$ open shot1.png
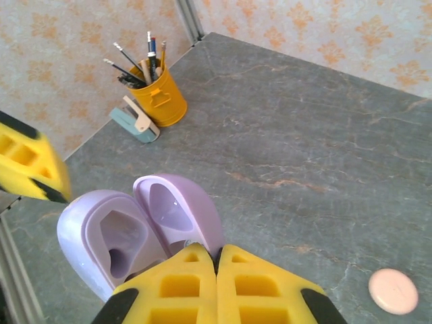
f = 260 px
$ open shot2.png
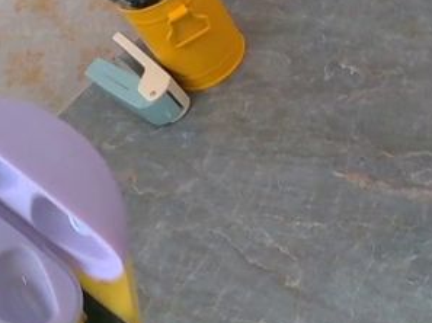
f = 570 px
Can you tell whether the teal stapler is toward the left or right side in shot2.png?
Left.
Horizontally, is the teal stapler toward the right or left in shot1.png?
Left.
